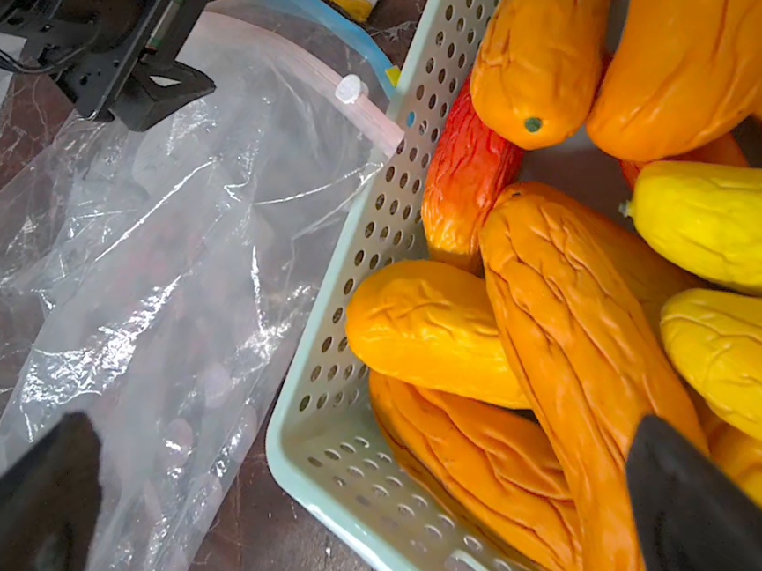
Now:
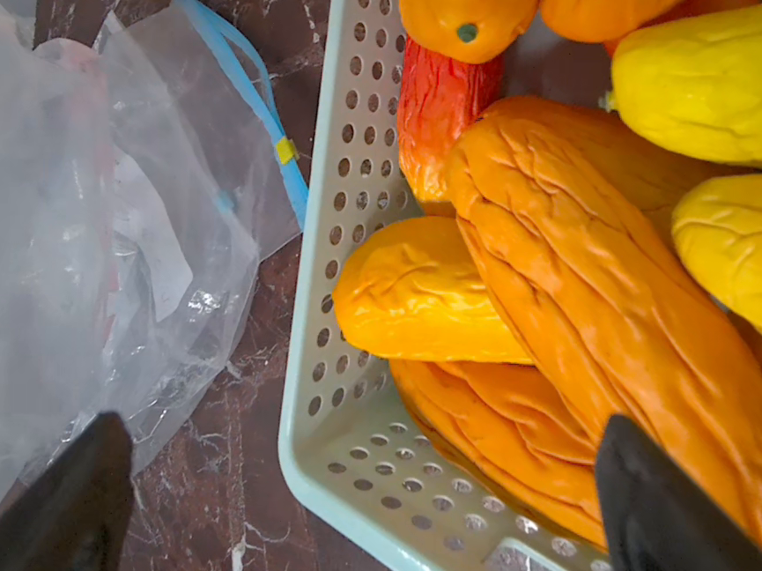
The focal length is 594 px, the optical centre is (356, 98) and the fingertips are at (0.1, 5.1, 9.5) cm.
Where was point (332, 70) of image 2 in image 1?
[393, 118]
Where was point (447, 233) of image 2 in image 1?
[462, 280]
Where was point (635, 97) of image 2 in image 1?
[654, 211]
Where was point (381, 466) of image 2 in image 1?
[351, 470]
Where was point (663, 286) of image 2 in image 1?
[651, 361]
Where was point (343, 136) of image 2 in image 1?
[386, 175]
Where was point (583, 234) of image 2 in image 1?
[598, 306]
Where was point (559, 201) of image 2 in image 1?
[582, 276]
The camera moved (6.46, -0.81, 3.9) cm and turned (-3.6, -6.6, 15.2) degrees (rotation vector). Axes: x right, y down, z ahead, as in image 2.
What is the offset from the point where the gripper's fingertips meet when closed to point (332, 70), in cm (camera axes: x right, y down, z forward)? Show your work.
Same point in image 1: (393, 118)
Lens distortion: small
With the camera's turn undone = (393, 118) rotated by (3.6, 6.6, -15.2) degrees = (461, 61)
Disparity in x = 461 − 332 = 129 px
Pixels from centre = 461 − 356 = 105 px
Depth = (focal length × move right − pixels from centre × move ahead) / disparity = (594 × 6.46 − 105 × 3.9) / 129 = (3837.24 − 409.5) / 129 = 3427.74 / 129 = 26.6 cm
Right of the camera = (x − centre x) × depth / focal length = (332 − 356) × 26.6 / 594 = -1.1 cm
Down from the camera = (y − centre y) × depth / focal length = (70 − 98) × 26.6 / 594 = -1.3 cm
Offset = (right, down, depth) − fingertips = (-1.1, -1.3, 26.6) − (0.1, 5.1, 9.5) = (-1.2, -6.4, 17.1) cm
Between the fingers? no
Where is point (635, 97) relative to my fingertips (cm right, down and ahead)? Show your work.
Same point in image 1: (654, 211)
Lens distortion: small
With the camera's turn undone = (654, 211) rotated by (3.6, 6.6, -15.2) degrees = (759, 83)
Disparity in x = 759 − 635 = 124 px
Pixels from centre = 759 − 356 = 403 px
Depth = (focal length × move right − pixels from centre × move ahead) / disparity = (594 × 6.46 − 403 × 3.9) / 124 = (3837.24 − 1571.7) / 124 = 2265.54 / 124 = 18.3 cm
Right of the camera = (x − centre x) × depth / focal length = (635 − 356) × 18.3 / 594 = 8.6 cm
Down from the camera = (y − centre y) × depth / focal length = (97 − 98) × 18.3 / 594 = 0.0 cm
Offset = (right, down, depth) − fingertips = (8.6, 0.0, 18.3) − (0.1, 5.1, 9.5) = (8.5, -5.1, 8.8) cm
Between the fingers? no
